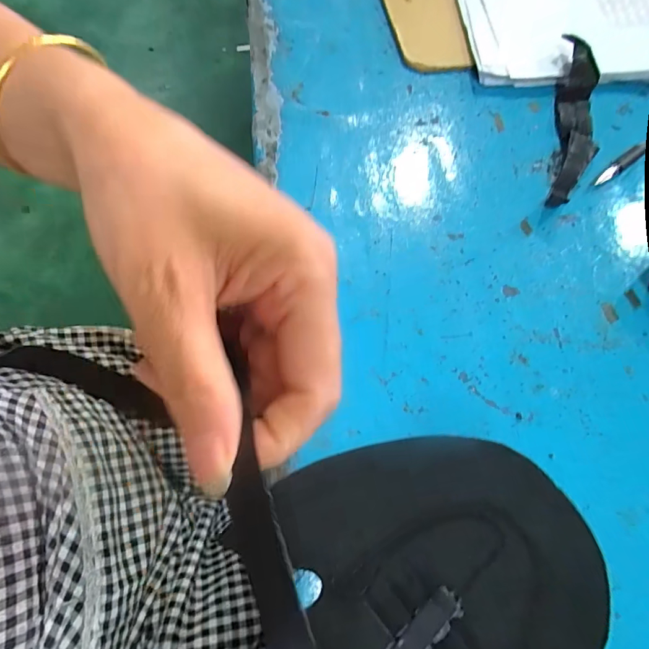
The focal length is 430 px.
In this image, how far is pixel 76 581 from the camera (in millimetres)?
253

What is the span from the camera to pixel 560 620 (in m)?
0.21

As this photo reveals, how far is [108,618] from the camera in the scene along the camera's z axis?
267 mm

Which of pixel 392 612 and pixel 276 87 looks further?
pixel 276 87

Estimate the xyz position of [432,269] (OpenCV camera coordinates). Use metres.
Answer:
(0.074, -0.038, 0.290)

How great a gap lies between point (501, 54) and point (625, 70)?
105mm

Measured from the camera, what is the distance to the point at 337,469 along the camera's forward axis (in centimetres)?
23.8

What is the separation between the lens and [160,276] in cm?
11.5

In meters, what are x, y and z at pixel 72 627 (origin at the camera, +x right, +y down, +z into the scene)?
(-0.145, 0.175, 0.246)

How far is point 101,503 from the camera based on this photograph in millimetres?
285

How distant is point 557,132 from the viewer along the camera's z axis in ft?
1.11

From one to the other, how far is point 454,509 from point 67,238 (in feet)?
4.06

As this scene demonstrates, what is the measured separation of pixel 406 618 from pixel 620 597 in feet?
0.37

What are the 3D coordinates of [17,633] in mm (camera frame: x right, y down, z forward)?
(-155, 156, 215)

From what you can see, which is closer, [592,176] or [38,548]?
[38,548]

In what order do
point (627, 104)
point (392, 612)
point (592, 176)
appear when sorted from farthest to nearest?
point (627, 104) → point (592, 176) → point (392, 612)

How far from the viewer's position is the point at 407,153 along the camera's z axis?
1.073 feet

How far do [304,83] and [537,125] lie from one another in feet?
0.62

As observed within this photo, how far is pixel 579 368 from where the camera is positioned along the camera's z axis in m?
0.27

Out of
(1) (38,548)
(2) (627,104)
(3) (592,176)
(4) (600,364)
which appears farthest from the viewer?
(2) (627,104)

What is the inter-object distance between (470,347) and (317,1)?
1.138 feet

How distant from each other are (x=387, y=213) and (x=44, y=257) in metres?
1.15
